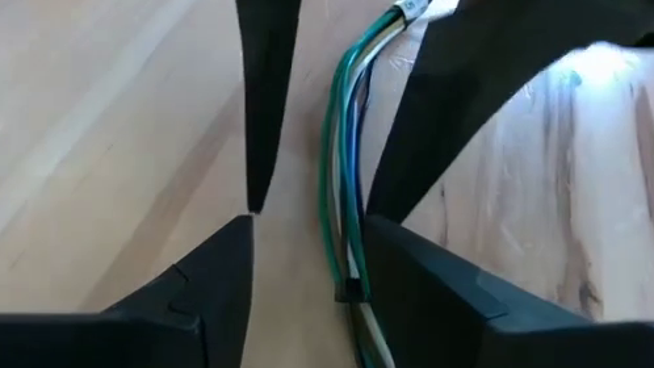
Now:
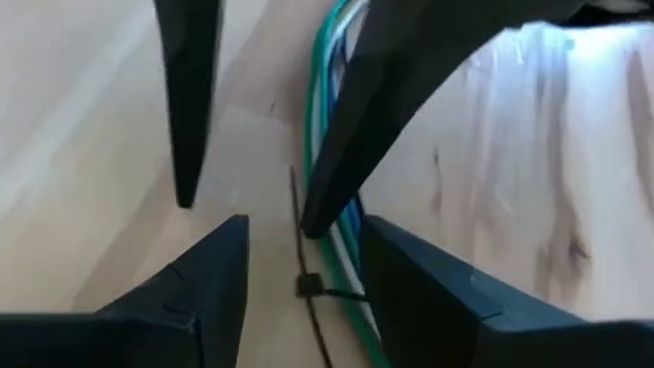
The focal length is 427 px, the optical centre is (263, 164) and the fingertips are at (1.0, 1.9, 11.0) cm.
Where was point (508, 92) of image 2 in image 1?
[515, 127]
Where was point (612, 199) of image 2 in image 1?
[622, 240]
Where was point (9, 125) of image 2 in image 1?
[13, 135]
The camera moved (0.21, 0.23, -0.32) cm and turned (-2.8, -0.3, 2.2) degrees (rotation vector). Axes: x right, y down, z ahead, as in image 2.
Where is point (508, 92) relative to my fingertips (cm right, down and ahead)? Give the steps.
Match in image 1: (515, 127)
Lens distortion: small, but there's too little parallax to triangulate reliably
Depth by eye ≈ 17.3 cm
Right of the camera ≈ 10.1 cm
Down from the camera ≈ -2.9 cm
Offset = (right, down, depth) − fingertips = (10.1, -2.9, 17.3) − (1.0, 1.9, 11.0) = (9.1, -4.8, 6.3) cm
Is that point where the fingertips would close? no
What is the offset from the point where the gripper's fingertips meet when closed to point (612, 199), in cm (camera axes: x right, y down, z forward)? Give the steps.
Match in image 1: (622, 240)
Lens distortion: small
Without the rotation = (622, 240) rotated by (2.8, 0.3, -2.2) degrees = (626, 205)
Shift in x = 626 − 612 = 14 px
Pixels from centre = 626 − 263 = 363 px
Depth = (focal length × move right − pixels from centre × move ahead) / shift = (427 × 0.21 − 363 × (-0.32)) / 14 = (89.67 − (-116.16)) / 14 = 205.83 / 14 = 14.7 cm
Right of the camera ≈ 12.2 cm
Down from the camera ≈ 1.2 cm
Offset = (right, down, depth) − fingertips = (12.2, 1.2, 14.7) − (1.0, 1.9, 11.0) = (11.2, -0.7, 3.7) cm
Is that point where the fingertips would close? no
